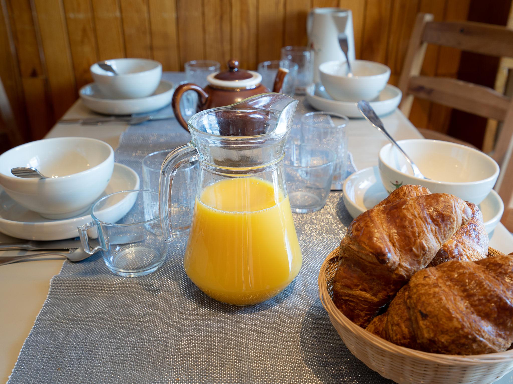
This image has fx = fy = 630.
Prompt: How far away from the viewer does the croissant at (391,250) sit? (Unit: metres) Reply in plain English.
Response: The range from the camera to the croissant at (391,250) is 0.542 m.

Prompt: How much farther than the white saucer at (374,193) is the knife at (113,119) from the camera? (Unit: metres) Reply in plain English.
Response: From the camera, the knife at (113,119) is more distant than the white saucer at (374,193) by 0.295 m.

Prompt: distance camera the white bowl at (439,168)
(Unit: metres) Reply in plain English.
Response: The distance between the camera and the white bowl at (439,168) comes out to 0.812 m.

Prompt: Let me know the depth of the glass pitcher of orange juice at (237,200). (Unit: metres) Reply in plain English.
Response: The glass pitcher of orange juice at (237,200) is at a depth of 0.607 m.

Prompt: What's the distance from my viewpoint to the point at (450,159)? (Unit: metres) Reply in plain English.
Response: From the look of it, the point at (450,159) is 0.807 m from the camera.

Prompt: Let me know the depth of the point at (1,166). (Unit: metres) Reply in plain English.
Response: The range from the camera to the point at (1,166) is 0.721 m.

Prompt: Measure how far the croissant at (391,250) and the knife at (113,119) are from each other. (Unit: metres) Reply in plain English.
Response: Going straight from the croissant at (391,250) to the knife at (113,119) covers 0.688 m.

